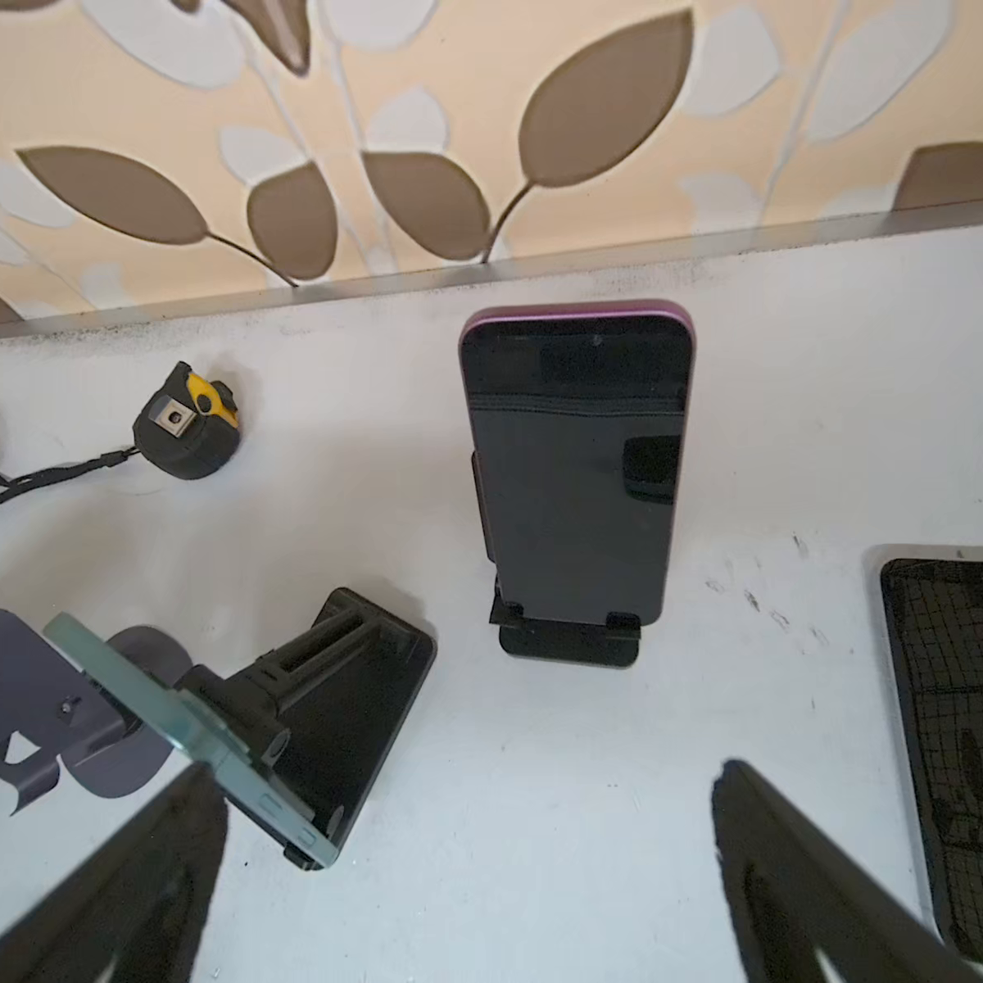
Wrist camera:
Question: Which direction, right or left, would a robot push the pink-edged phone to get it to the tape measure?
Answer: Left

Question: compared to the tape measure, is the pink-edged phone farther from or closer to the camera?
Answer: Closer

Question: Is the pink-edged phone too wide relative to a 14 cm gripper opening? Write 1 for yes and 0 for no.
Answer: 0

